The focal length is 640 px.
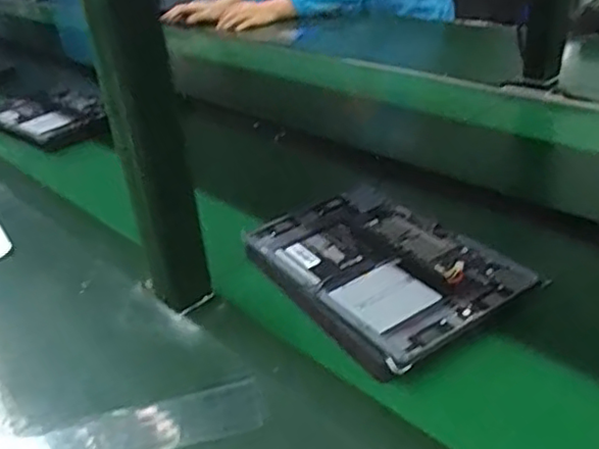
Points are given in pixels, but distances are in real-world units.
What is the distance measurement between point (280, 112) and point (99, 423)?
1.010 metres

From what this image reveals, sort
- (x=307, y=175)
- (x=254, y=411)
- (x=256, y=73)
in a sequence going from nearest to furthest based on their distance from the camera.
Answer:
(x=254, y=411) < (x=307, y=175) < (x=256, y=73)

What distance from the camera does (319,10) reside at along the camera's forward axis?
5.854 feet

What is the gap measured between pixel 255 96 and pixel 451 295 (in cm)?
91.2

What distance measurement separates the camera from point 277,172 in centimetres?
95.7

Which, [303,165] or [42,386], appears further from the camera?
[303,165]

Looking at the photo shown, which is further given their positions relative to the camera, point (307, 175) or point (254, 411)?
point (307, 175)

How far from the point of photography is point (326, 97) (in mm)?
1421

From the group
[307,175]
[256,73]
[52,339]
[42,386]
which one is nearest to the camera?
[42,386]

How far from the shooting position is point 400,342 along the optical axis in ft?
1.709

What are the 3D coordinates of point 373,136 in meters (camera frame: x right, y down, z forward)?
(0.174, -0.206, 1.494)

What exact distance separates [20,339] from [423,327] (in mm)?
387

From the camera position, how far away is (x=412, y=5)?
2038mm

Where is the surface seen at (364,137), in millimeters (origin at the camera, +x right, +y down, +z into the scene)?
(153, -204, 1495)

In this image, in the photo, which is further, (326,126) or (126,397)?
(326,126)

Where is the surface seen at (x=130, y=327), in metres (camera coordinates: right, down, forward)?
(-0.161, 0.098, 0.609)

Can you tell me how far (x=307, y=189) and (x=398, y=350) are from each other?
476mm

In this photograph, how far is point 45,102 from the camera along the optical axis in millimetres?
1198

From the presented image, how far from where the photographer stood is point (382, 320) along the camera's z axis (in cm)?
54.7

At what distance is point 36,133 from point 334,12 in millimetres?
987

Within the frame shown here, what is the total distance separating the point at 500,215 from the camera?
2.488 ft

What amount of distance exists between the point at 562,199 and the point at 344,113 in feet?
1.963

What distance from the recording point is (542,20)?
39.78 inches
